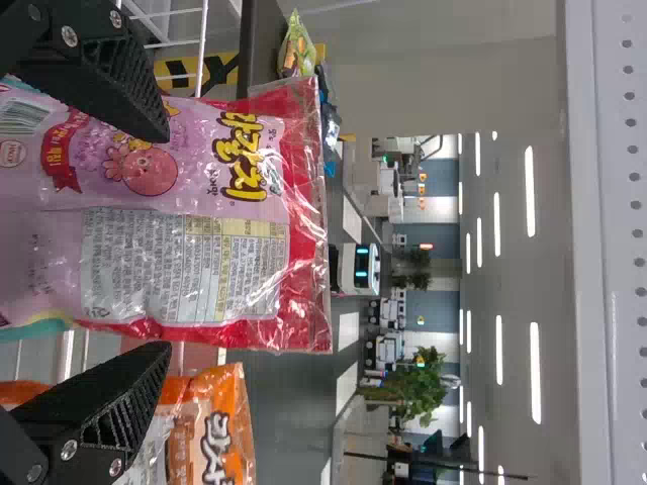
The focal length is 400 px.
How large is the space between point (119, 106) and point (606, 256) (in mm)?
247

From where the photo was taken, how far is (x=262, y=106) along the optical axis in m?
0.256

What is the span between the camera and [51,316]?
181 mm

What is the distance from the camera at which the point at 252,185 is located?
218 mm

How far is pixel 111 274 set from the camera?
0.183 m

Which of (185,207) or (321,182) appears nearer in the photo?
(185,207)

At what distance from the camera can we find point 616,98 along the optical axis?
0.752ft

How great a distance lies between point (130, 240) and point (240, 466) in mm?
162

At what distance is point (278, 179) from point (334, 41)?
1580mm

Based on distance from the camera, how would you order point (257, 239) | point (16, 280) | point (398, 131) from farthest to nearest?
point (398, 131)
point (257, 239)
point (16, 280)

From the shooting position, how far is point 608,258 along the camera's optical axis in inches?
8.68

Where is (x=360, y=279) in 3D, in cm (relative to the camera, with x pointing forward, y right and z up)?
(460.1, 37.2, -45.2)

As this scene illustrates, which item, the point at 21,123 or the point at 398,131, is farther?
the point at 398,131

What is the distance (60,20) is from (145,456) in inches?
8.10

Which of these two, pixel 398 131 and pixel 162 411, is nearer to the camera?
pixel 162 411

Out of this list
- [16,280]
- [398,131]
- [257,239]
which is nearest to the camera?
[16,280]

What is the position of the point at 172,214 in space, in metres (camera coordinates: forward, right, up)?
(0.197, -0.077, 0.013)

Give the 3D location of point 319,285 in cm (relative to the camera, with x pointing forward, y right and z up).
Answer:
(23.3, -0.5, -2.6)

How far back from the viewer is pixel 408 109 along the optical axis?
6.408ft

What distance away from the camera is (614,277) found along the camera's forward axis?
0.219 m

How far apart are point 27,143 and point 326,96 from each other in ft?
4.720

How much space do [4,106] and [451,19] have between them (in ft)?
5.409

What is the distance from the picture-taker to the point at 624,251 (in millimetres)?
219
